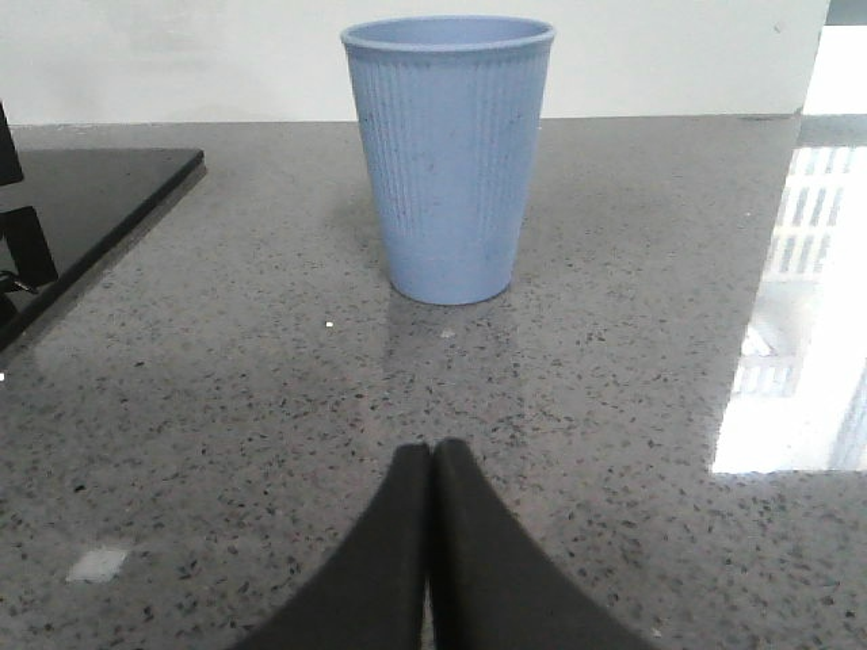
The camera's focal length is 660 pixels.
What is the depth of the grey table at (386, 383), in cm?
23.7
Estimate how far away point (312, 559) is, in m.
0.174
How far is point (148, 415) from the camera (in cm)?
22.6
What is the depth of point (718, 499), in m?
0.190
